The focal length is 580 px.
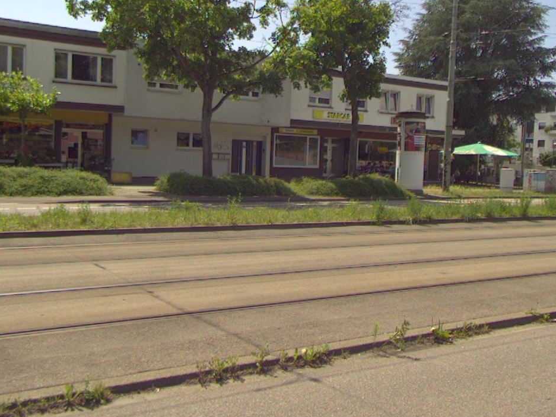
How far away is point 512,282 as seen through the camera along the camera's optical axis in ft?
26.3

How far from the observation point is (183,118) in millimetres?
32415

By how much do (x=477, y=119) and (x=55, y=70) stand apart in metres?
38.5

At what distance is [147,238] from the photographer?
10171mm

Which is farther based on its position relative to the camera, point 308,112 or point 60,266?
point 308,112

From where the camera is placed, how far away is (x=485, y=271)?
875cm

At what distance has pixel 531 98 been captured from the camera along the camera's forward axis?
52.3 meters

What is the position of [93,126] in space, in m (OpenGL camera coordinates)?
(-9.74, 4.19, -29.99)

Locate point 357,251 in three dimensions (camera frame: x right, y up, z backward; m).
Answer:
(1.30, -0.68, -9.93)

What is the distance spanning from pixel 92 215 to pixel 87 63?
19071 millimetres

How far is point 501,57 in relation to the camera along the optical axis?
159 ft

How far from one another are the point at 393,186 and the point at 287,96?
29.2 ft

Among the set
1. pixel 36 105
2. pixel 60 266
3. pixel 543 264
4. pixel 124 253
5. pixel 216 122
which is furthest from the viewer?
pixel 216 122

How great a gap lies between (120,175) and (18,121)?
6.29m

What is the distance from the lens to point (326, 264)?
8.55m

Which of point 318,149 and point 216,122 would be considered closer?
point 216,122

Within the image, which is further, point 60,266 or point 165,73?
point 165,73

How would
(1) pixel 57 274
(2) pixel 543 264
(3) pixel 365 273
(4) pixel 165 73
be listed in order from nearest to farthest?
(1) pixel 57 274
(3) pixel 365 273
(2) pixel 543 264
(4) pixel 165 73

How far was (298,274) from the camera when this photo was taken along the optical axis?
7.74 meters

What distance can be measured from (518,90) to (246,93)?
2925 cm

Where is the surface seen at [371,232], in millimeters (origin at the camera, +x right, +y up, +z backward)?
(1912, -478, -12384)

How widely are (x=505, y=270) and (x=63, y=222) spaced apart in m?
7.49

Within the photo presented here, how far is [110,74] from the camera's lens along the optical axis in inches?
1101
